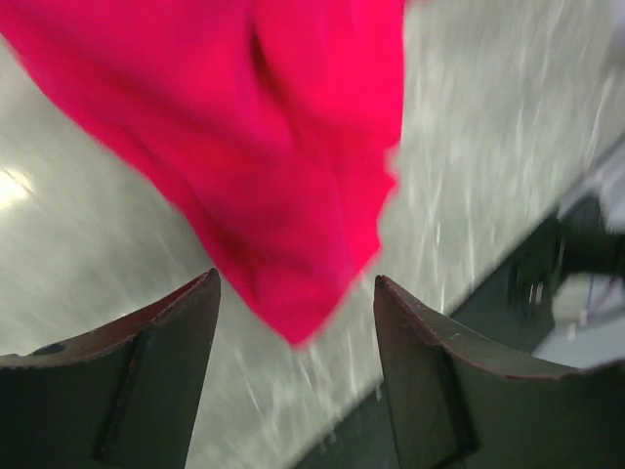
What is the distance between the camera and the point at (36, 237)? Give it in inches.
8.0

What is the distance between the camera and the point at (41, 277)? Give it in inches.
8.0

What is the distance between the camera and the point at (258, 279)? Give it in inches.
9.9

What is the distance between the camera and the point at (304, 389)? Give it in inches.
11.4

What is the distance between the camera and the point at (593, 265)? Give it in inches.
16.0

